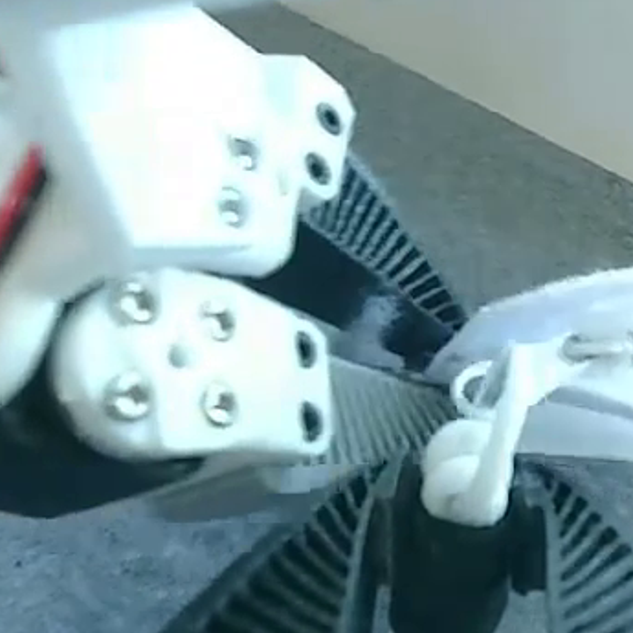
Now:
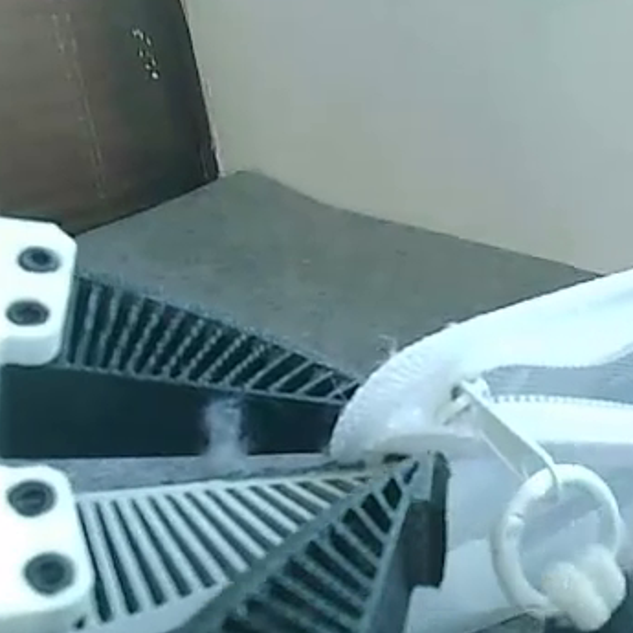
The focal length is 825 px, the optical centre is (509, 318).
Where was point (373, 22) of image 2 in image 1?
out of view
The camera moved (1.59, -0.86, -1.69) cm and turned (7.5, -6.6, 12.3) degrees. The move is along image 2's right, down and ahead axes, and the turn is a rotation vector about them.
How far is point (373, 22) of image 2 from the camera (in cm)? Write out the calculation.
Same point in image 1: out of view, so can't triangulate
Depth ~ 57.6 cm
